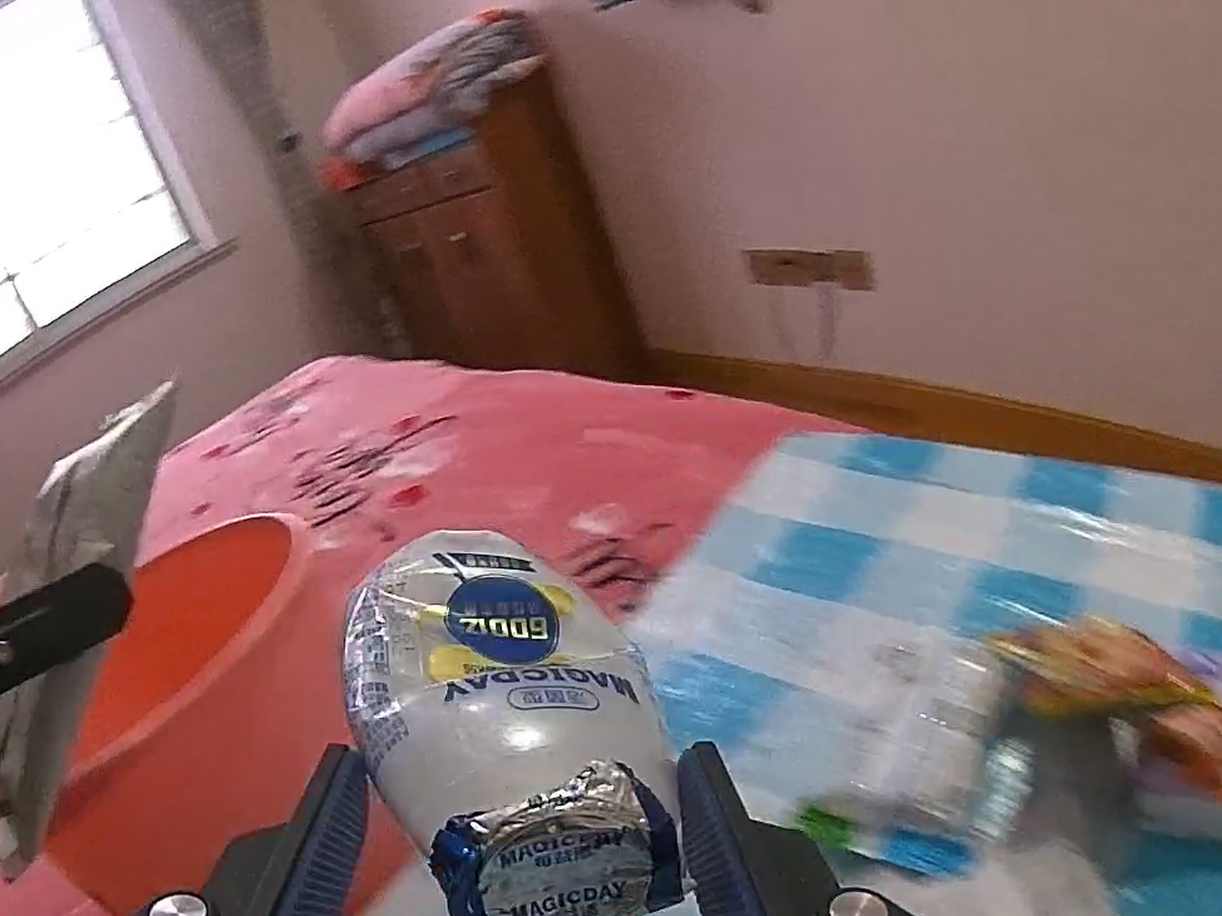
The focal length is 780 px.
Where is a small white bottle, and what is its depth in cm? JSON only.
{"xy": [501, 719], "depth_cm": 11.3}
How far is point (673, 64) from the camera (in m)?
1.474
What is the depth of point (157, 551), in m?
1.142
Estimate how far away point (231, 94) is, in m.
2.245
